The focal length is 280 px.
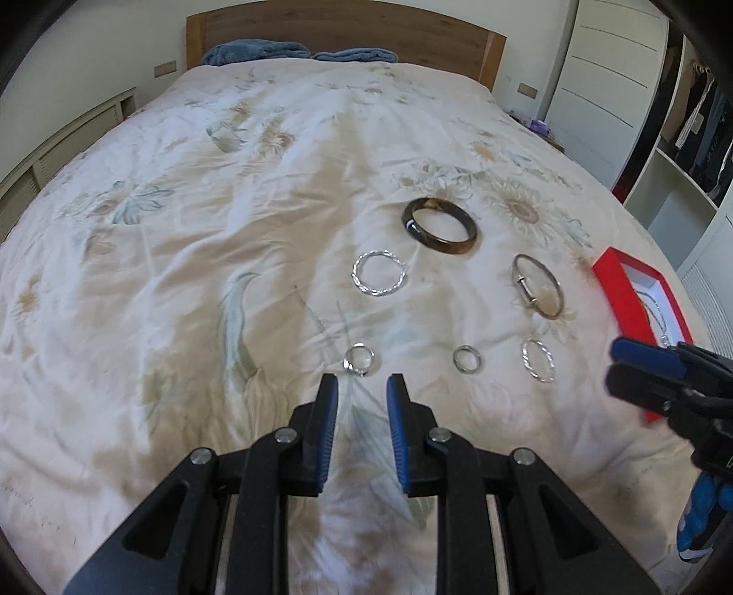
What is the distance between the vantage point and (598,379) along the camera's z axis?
17.7 centimetres

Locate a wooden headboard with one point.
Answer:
(347, 32)

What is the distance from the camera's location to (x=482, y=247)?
24.8 centimetres

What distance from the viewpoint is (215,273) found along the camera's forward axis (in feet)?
0.564

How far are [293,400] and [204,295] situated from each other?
88 millimetres

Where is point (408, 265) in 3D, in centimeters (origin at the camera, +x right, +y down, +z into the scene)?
(3.7, -3.4, 22.1)

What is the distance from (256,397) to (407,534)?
0.358 feet

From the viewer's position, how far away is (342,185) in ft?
0.869

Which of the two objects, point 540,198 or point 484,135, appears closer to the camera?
point 540,198

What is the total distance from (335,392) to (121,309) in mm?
168

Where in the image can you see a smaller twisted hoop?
(537,359)

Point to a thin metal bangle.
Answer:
[537, 285]

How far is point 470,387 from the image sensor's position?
165mm

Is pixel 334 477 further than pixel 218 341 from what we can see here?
No

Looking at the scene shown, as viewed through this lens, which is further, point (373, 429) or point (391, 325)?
point (391, 325)

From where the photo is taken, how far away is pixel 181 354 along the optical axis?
0.131 metres

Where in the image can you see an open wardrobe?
(687,128)

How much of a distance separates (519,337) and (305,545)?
0.200 meters

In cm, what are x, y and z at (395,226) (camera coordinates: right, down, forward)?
(3.0, -7.4, 24.7)

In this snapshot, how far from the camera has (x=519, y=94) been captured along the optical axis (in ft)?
4.250

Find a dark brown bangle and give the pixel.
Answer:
(439, 225)

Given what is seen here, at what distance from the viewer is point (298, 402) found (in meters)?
0.149

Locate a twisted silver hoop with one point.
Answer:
(378, 274)
